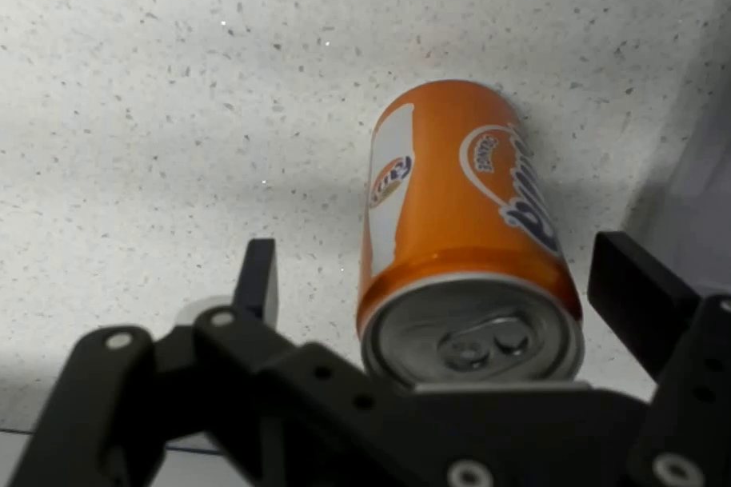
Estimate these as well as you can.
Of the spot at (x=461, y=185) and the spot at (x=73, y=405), the spot at (x=461, y=185) is lower.
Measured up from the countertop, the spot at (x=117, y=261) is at 0 cm.
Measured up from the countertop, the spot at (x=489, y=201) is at 8 cm.
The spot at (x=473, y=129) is 4 cm above the countertop.
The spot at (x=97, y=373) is 14 cm above the countertop.
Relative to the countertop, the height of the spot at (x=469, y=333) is 10 cm.
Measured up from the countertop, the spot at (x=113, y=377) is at 15 cm.
